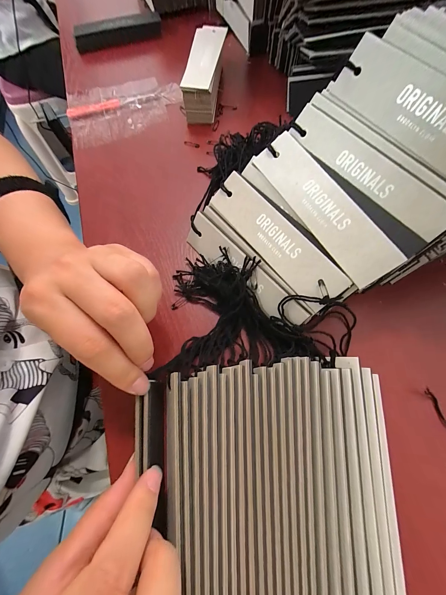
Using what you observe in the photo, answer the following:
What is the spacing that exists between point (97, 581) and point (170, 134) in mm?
361

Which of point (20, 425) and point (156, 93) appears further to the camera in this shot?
point (156, 93)

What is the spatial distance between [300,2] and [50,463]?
530 millimetres

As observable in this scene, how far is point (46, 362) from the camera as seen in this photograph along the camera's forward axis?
22.5 centimetres

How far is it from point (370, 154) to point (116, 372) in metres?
0.21

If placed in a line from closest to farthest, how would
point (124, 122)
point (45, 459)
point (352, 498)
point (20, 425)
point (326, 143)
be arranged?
point (352, 498) → point (326, 143) → point (20, 425) → point (45, 459) → point (124, 122)

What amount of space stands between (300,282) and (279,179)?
0.08 meters

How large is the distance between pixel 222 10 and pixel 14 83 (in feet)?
3.08

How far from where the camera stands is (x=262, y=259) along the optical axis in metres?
0.18

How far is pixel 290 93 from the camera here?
0.972 ft

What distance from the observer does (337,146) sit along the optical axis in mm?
163

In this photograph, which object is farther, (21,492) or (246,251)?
(21,492)

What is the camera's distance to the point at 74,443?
0.975 ft

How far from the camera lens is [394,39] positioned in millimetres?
141

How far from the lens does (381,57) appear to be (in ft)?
0.48

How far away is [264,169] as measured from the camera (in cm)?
18.4

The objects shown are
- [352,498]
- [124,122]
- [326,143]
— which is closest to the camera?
[352,498]

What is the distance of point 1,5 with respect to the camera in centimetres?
67.5

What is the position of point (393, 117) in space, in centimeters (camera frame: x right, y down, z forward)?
(10.7, -11.3, 14.9)

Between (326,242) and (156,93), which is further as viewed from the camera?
(156,93)

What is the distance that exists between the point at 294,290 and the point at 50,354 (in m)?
0.24

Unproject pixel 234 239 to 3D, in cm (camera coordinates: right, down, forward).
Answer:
(1.0, -4.8, 19.4)

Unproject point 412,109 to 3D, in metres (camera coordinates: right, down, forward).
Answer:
(0.114, -0.113, 0.142)
